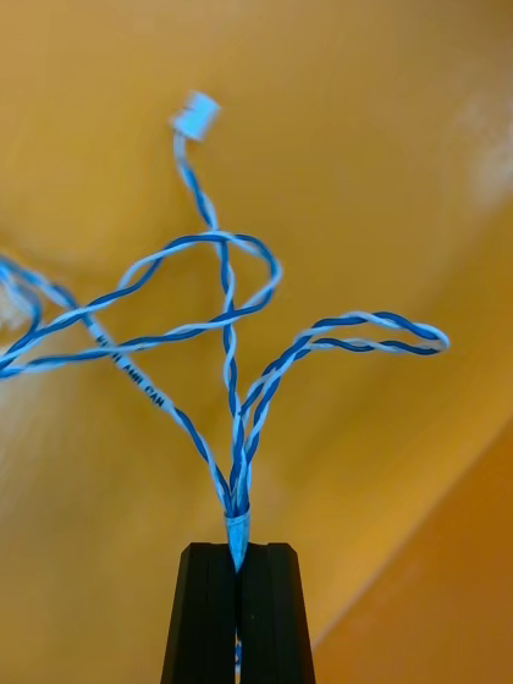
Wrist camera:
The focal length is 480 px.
1. Which one's nearer, the spot at pixel [225, 558] or the spot at pixel [452, 494]?
a: the spot at pixel [452, 494]
b: the spot at pixel [225, 558]
b
2. Estimate depth: the spot at pixel [194, 407].
a: 0.25 m
b: 0.13 m
b
3. For this image, determine the depth of the spot at pixel [487, 546].
a: 0.19 m
b: 0.38 m
c: 0.27 m
d: 0.13 m
d
4. camera to the spot at pixel [379, 445] distance pls
a: 0.14 m
b: 0.09 m
a
5. What's the distance between the spot at pixel [452, 494] and the spot at pixel [487, 546]?
a: 0.08 m
b: 0.04 m
c: 0.02 m
c
6. How far back from the lens is the spot at pixel [374, 494]?
a: 0.26 m
b: 0.08 m
c: 0.05 m
d: 0.15 m
d
7. At what distance from the camera does the spot at pixel [380, 646] appear?
a: 0.27 m
b: 0.15 m
c: 0.51 m
d: 0.08 m
b
8. How far would I have to move to get from the spot at pixel [374, 494] to the spot at pixel [194, 407] in a straight line?
a: 0.01 m
b: 0.02 m
c: 0.06 m
d: 0.03 m
c
